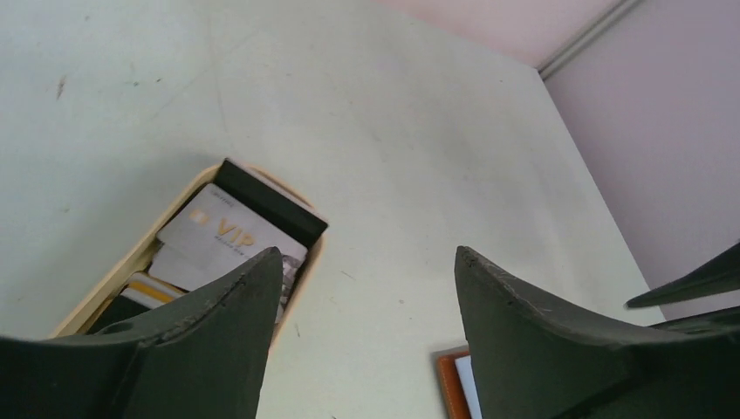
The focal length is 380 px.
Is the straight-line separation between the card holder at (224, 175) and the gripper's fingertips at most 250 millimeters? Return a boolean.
true

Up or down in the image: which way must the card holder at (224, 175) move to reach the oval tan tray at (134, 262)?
down

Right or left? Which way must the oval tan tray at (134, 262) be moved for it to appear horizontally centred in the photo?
right

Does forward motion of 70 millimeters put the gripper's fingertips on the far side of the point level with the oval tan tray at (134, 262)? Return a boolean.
true

